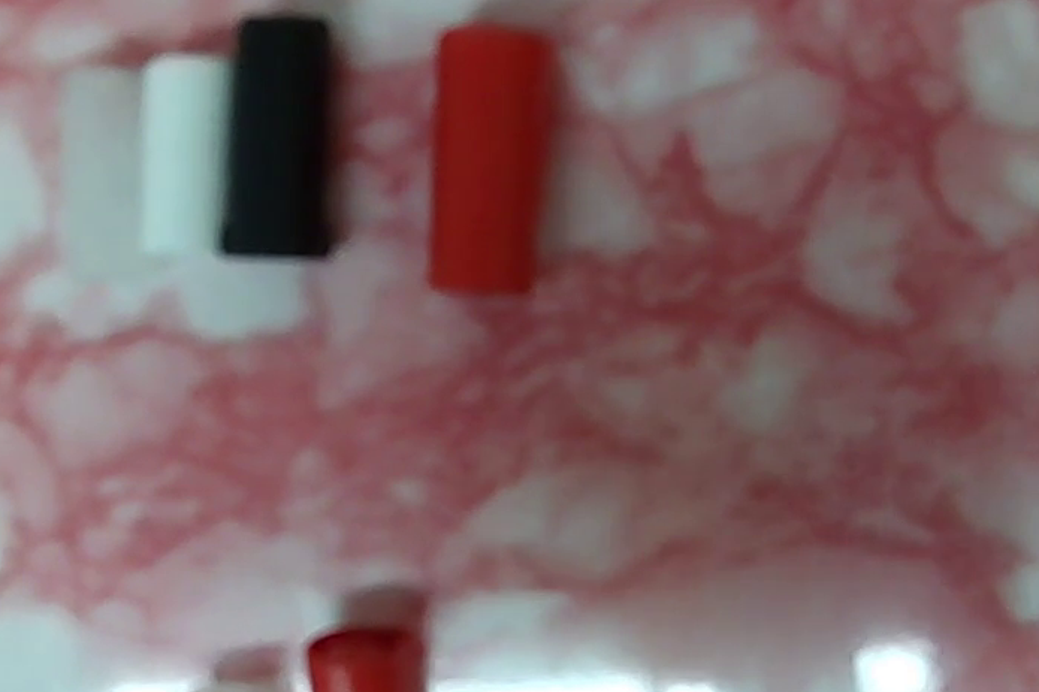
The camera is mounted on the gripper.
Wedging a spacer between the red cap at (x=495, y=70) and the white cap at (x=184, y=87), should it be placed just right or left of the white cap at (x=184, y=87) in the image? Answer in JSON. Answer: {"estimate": "right"}
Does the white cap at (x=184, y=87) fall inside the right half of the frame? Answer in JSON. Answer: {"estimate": "no"}
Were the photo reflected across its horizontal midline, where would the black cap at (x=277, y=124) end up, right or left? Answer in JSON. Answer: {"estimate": "left"}
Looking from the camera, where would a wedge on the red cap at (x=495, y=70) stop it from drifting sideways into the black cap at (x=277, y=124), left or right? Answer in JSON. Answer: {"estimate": "left"}
